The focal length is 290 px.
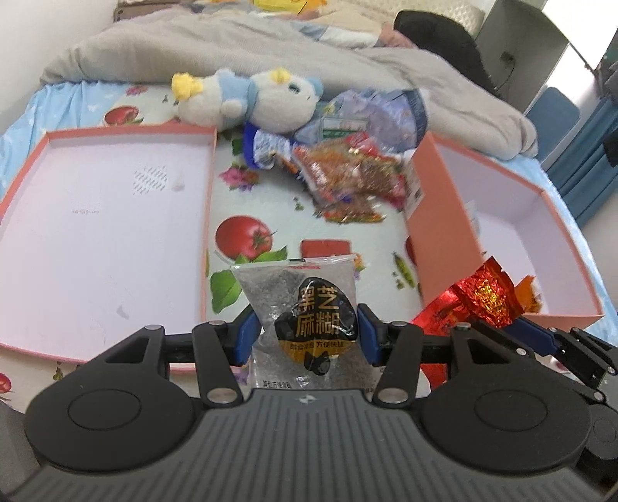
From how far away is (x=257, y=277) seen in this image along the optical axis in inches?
5.53

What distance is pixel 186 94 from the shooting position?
0.357 meters

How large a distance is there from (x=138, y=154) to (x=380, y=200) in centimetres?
38.3

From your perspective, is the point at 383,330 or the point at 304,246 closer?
the point at 383,330

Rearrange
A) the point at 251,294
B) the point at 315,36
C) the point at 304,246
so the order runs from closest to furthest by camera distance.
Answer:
the point at 251,294
the point at 304,246
the point at 315,36

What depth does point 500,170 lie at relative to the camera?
43.9cm

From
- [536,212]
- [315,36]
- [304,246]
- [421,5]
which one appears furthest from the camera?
[421,5]

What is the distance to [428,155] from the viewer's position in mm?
392

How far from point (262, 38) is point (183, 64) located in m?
0.236

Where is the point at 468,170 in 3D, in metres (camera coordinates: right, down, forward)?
(0.285, -0.128, 0.447)

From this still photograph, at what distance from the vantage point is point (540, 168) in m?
0.893

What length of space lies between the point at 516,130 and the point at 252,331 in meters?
1.026

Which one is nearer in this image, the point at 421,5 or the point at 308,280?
the point at 308,280

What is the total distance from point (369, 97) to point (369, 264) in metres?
0.334

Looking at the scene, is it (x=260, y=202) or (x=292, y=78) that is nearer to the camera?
(x=260, y=202)

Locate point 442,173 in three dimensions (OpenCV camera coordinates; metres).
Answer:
(0.178, -0.091, 0.348)

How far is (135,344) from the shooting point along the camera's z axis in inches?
3.08

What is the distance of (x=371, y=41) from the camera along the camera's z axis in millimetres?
820

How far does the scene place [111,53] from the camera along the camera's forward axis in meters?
0.417

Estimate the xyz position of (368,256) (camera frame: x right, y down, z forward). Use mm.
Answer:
(79, 19, 373)

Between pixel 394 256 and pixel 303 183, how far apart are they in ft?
0.555

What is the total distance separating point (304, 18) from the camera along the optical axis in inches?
33.36

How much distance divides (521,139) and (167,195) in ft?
3.439
